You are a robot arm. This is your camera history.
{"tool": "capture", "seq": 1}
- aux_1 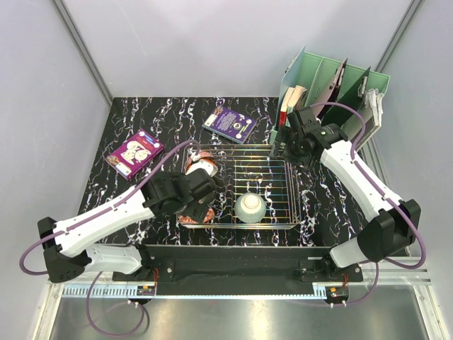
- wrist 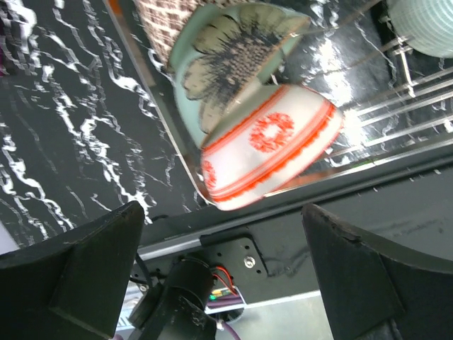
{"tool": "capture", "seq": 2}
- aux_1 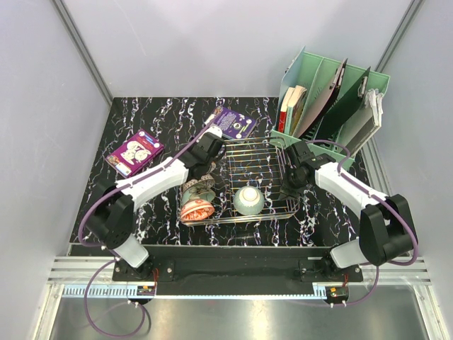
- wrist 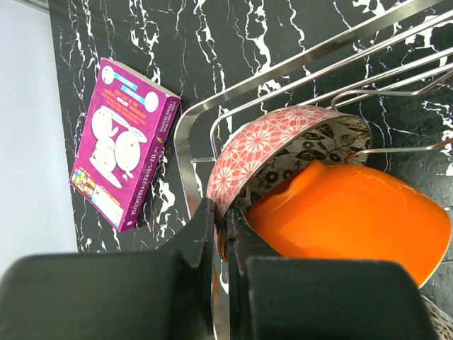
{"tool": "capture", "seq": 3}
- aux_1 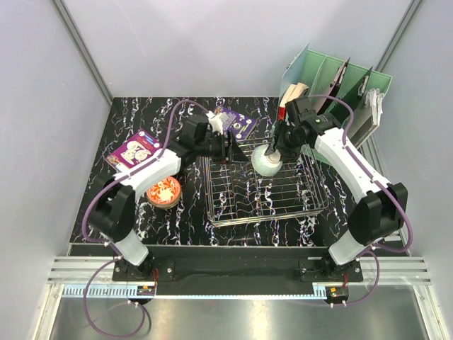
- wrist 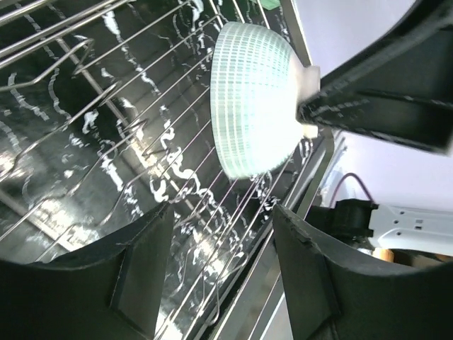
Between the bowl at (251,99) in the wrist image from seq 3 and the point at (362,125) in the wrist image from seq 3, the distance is 6.3 cm.
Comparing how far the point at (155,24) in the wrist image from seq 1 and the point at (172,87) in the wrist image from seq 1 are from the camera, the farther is the point at (172,87) in the wrist image from seq 1.
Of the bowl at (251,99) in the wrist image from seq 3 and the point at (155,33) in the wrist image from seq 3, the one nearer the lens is the bowl at (251,99) in the wrist image from seq 3.
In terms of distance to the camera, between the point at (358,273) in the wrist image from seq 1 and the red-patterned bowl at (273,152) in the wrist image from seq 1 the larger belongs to the red-patterned bowl at (273,152) in the wrist image from seq 1.
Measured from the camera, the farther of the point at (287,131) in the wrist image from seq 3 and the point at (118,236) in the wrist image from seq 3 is the point at (287,131) in the wrist image from seq 3.
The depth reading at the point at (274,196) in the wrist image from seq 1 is 33.6 cm.
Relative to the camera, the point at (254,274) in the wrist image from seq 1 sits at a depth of 37.5 cm.
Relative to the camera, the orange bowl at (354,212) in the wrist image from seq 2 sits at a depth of 11.2 cm.
